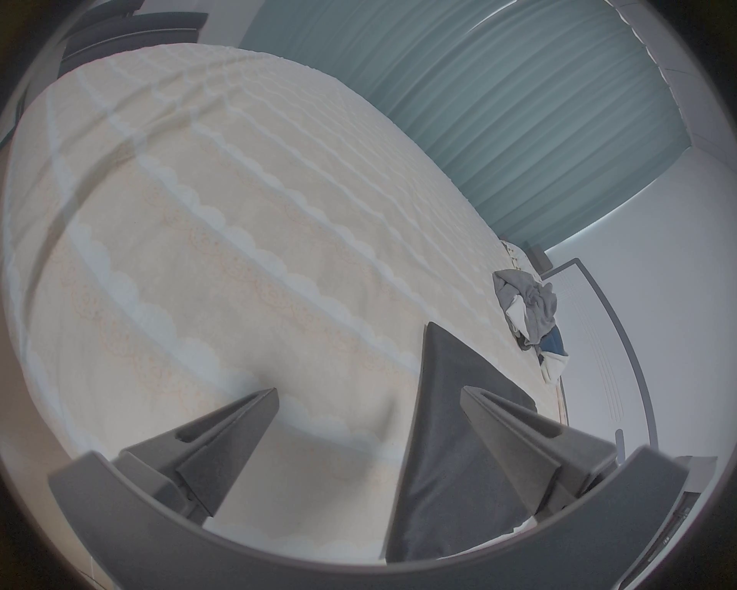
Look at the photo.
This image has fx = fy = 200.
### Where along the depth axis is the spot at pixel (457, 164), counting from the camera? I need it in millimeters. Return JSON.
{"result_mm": 1216}

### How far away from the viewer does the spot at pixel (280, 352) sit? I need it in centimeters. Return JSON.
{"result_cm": 11.0}

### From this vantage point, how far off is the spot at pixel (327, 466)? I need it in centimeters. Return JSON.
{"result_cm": 9.2}

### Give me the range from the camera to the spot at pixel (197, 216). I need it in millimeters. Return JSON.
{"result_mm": 106}

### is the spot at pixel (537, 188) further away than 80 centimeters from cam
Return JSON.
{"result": true}

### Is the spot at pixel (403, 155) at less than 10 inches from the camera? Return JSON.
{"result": false}

